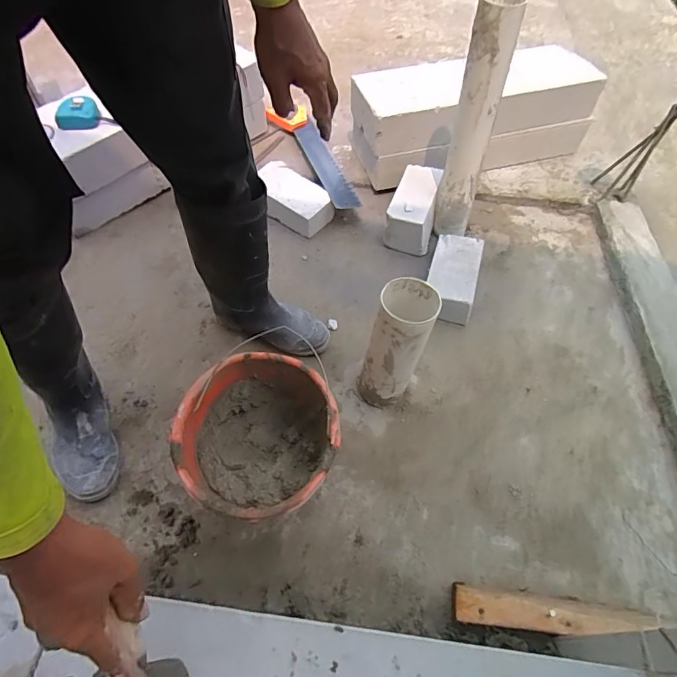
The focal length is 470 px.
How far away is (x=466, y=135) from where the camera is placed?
0.91 m

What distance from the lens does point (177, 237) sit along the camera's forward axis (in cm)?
112.4

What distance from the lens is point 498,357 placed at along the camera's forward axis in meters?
0.96

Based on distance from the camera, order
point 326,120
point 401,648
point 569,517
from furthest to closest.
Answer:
point 569,517
point 326,120
point 401,648

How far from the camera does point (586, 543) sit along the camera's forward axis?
764 millimetres

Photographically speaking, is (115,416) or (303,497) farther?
(115,416)

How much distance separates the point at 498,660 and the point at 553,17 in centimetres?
236.7

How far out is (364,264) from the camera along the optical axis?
1106mm

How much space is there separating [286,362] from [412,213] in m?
0.49

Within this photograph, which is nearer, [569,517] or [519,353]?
[569,517]

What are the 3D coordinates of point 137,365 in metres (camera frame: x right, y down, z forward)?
(-0.392, 0.053, 0.911)

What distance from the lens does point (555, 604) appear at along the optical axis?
68.3 centimetres

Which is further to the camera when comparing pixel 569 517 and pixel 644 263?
pixel 644 263

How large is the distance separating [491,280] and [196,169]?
722 millimetres

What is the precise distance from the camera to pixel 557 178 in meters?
1.28

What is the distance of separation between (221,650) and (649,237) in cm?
122.4

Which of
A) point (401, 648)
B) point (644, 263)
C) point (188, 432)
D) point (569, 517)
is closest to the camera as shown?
point (401, 648)

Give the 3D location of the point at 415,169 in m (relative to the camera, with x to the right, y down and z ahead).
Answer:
(0.186, -0.412, 1.135)

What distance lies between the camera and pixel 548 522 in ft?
2.56

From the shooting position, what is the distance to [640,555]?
0.76 metres

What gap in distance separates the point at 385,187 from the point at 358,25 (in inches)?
41.04

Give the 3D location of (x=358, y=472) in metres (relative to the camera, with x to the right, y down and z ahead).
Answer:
(0.034, 0.230, 0.811)

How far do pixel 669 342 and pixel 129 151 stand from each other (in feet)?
4.03
